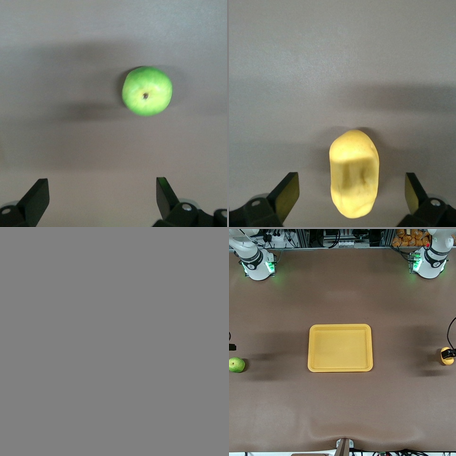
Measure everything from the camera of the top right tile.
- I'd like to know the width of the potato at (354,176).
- 4.7 centimeters.
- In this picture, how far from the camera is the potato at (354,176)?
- 17.0 centimeters.
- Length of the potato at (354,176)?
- 8.5 centimeters.
